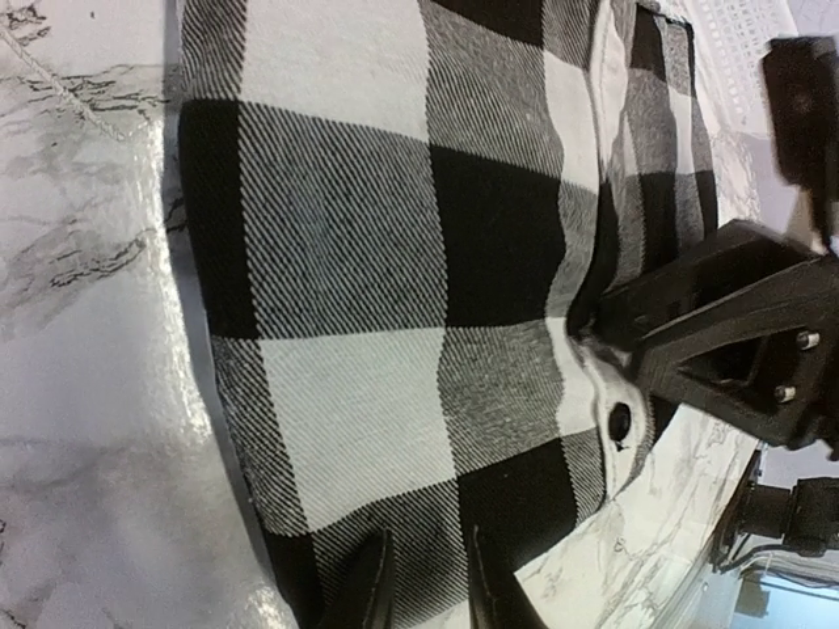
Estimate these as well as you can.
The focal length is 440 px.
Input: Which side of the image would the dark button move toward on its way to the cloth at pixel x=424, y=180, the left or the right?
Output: Left.
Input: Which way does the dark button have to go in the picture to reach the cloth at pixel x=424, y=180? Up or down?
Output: Up.
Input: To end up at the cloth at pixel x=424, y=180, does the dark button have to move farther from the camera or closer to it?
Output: Closer.
